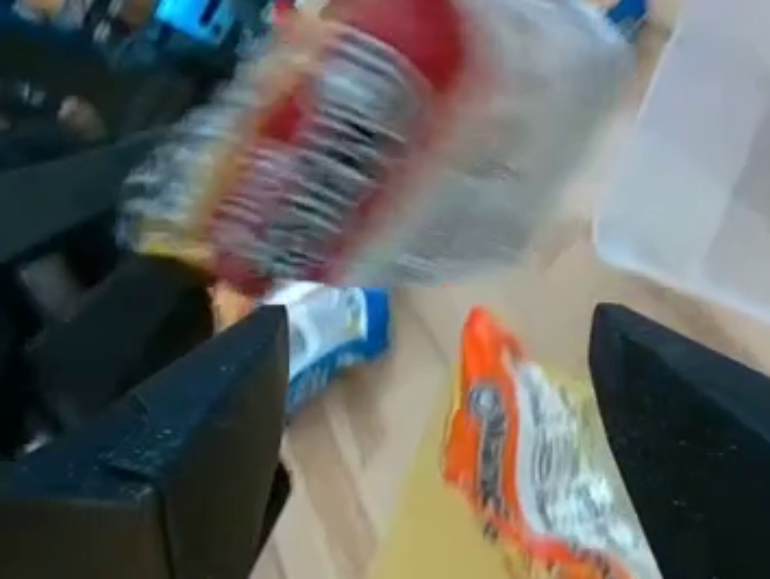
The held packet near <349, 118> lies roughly 0.040 m from the fingertips.
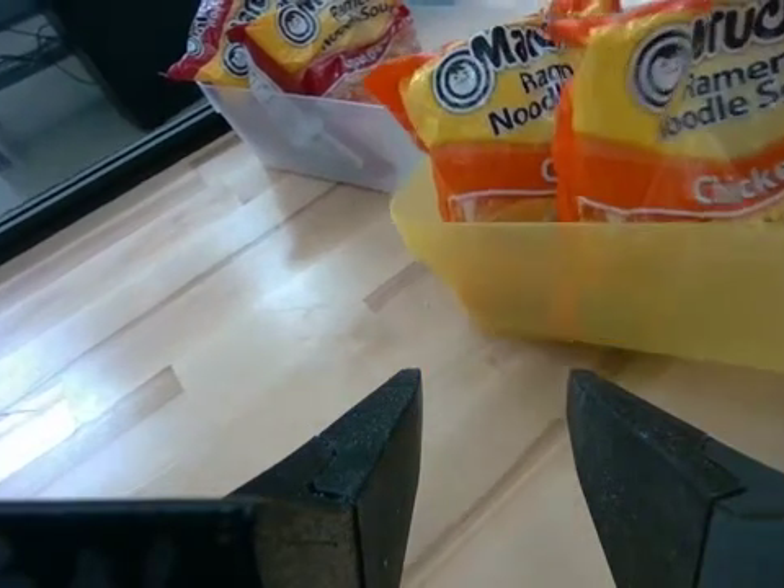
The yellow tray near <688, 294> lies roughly 0.091 m from the fingertips.
